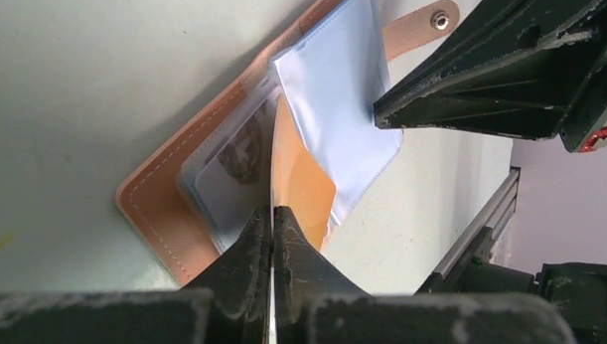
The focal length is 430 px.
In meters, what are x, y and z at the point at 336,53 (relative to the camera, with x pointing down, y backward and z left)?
(-0.053, -0.191, -0.014)

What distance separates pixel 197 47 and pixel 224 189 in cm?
4.8

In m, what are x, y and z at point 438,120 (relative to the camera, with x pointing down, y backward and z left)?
(-0.025, -0.213, -0.066)

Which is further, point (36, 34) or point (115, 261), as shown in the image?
point (115, 261)

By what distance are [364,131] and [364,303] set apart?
19.1 centimetres

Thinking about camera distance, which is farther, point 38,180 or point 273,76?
point 273,76

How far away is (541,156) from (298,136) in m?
0.633

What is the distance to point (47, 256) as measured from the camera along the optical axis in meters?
0.107

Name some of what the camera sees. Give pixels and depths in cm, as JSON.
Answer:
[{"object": "orange-yellow card", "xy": [302, 185], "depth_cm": 17.5}]

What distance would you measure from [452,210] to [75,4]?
0.387 m

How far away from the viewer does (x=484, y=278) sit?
45.1cm

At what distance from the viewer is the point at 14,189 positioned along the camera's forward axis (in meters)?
0.098

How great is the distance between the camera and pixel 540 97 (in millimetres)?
189

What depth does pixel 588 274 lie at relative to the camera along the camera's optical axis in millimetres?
404

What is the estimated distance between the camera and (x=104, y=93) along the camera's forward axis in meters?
0.114

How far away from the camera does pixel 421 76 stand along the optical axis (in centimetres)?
19.6

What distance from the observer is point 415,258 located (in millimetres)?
353

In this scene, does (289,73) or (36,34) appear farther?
(289,73)
